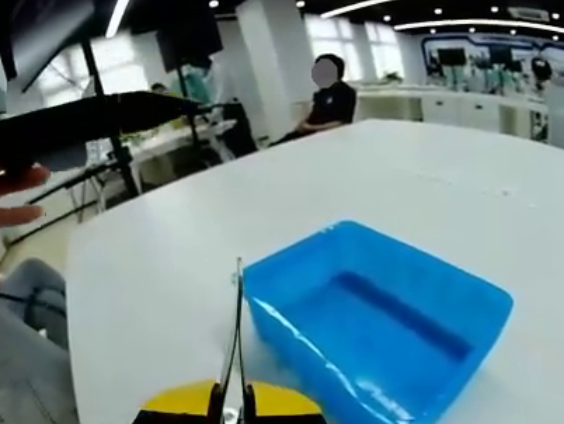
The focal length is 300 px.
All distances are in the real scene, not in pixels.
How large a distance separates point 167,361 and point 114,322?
95mm

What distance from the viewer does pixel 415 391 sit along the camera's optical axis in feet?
0.49

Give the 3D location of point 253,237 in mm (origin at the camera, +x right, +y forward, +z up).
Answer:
(-37, 378, -33)

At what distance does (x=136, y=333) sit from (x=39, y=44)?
36.63 inches

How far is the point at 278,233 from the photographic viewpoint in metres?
0.38

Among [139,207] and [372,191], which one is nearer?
[372,191]

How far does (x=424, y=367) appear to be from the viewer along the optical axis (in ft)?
0.54

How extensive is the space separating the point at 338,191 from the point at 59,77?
13.807ft

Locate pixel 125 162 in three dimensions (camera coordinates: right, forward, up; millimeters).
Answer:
(-488, 841, 168)

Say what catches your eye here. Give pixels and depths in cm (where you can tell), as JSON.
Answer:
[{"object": "white desk", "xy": [563, 218]}, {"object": "container", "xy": [380, 322], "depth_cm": 21.1}, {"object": "tweezers", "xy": [236, 329]}]

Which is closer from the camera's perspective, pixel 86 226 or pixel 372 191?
pixel 372 191

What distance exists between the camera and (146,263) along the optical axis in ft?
1.18

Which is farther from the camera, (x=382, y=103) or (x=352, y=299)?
(x=382, y=103)

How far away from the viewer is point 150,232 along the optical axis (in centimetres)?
45.5

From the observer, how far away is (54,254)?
7.472ft

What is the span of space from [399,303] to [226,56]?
4662 millimetres

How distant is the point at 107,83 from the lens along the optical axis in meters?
3.27

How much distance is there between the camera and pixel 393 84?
4563 mm
